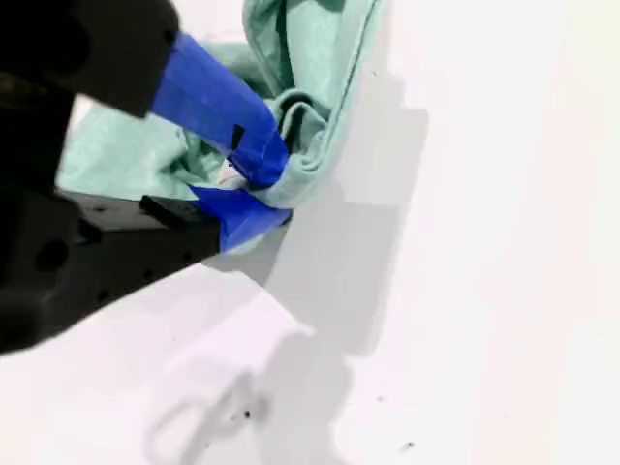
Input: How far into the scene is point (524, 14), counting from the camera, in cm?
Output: It's 17.0cm away.
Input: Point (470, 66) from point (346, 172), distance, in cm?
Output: I'd say 7.0cm.
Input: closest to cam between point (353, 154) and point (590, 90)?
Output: point (590, 90)
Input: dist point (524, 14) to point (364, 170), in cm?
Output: Estimated: 9.2cm.
